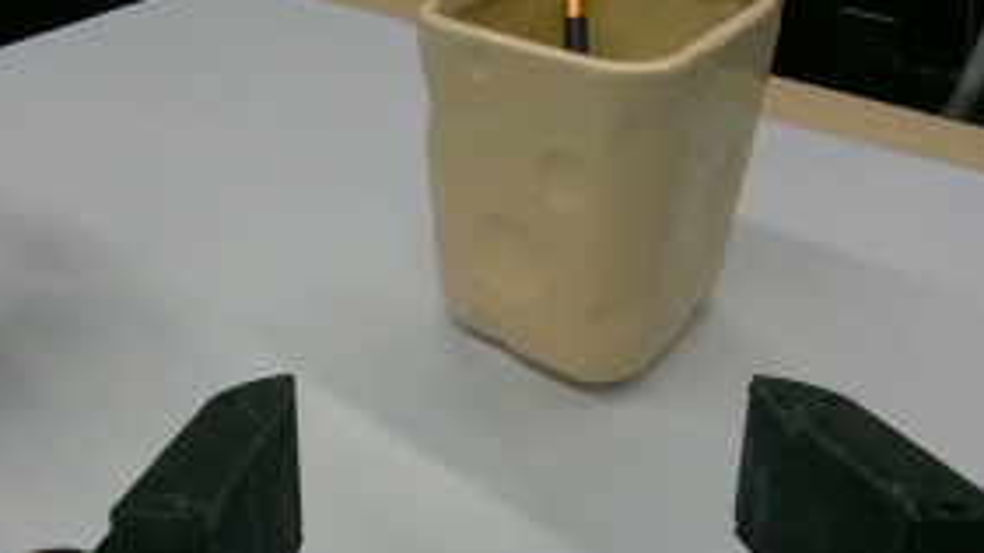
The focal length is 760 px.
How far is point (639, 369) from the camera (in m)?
0.244
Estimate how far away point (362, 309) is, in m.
0.289
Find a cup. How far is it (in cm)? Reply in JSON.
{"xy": [590, 145], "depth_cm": 18.8}
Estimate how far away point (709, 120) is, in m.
0.198
